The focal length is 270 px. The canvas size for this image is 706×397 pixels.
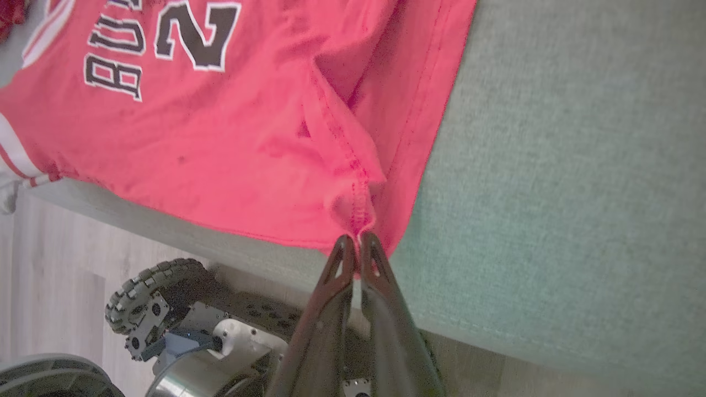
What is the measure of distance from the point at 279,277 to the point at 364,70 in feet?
0.492

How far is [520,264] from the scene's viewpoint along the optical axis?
138mm

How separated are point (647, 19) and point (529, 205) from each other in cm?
9.2

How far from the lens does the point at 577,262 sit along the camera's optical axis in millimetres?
129

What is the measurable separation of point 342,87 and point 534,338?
6.61 inches

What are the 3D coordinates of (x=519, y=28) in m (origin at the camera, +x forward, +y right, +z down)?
(0.122, 0.077, -0.089)

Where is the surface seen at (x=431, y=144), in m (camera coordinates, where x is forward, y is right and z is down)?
(0.139, 0.040, -0.039)

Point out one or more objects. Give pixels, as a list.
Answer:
- red hem (353, 182)

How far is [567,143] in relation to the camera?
0.400 feet

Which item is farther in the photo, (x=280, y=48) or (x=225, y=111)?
(x=225, y=111)

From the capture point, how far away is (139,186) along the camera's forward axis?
18.5 centimetres

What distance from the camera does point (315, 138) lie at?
0.135 m

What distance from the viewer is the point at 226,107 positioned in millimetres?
169

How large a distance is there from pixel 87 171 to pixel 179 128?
0.087 meters

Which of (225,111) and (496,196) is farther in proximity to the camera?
(225,111)

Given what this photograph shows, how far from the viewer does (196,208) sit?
175 millimetres

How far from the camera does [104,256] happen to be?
2.632 ft
